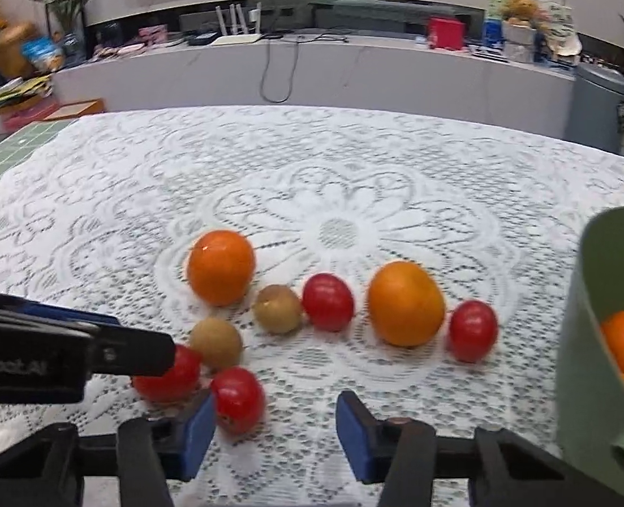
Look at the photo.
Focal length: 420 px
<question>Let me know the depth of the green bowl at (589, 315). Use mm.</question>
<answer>128 mm</answer>
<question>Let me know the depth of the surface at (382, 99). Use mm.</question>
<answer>1618 mm</answer>
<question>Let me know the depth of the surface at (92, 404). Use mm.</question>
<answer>193 mm</answer>
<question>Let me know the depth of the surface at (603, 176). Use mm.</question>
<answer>411 mm</answer>
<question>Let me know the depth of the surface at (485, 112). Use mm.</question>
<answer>1547 mm</answer>
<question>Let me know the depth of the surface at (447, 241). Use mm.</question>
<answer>303 mm</answer>
